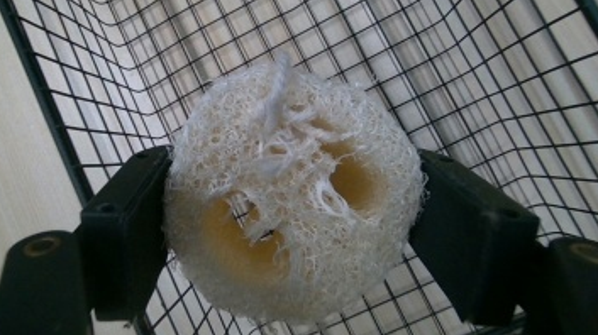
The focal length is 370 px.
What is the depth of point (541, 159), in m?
0.162
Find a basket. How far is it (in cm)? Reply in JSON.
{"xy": [458, 26], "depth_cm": 16.8}
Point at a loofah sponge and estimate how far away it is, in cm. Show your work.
Position in the image: (293, 193)
Endpoints: (235, 313), (341, 84)
Size in pixels = sqrt((341 - 235)**2 + (313 - 84)**2) = 252 px
Actual size ~ 5.4 cm
Distance = focal length * actual size / size in pixels = 370 * 5.4 / 252 = 7.9 cm
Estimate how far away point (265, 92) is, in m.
0.076
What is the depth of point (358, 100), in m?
0.079
